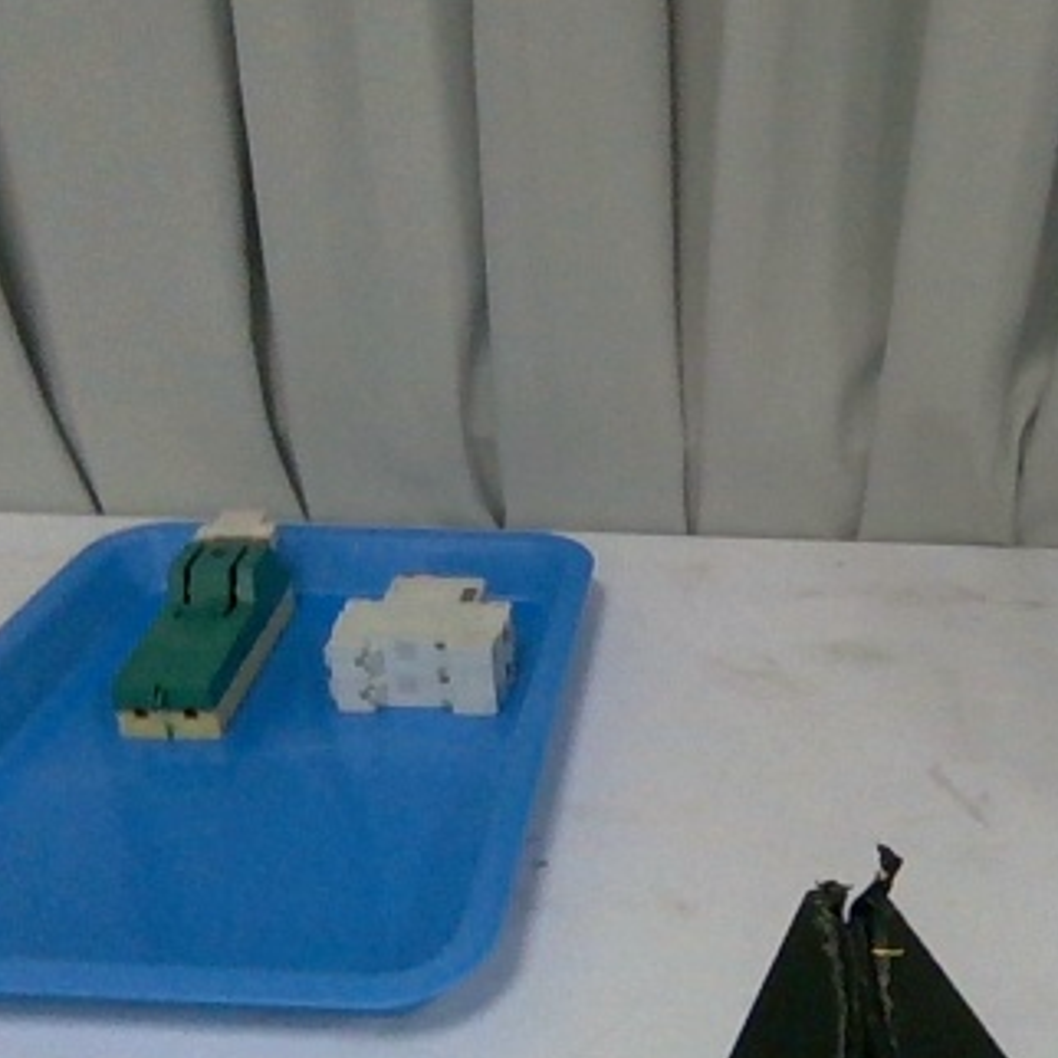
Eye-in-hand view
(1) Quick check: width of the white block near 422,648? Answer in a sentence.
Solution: From the image, the width of the white block near 422,648 is estimated at 0.082 m.
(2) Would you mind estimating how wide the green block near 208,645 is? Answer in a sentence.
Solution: The breadth of the green block near 208,645 is about 0.054 m.
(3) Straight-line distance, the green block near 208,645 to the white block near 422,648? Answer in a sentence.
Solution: A straight line from the green block near 208,645 to the white block near 422,648 would be 0.100 m long.
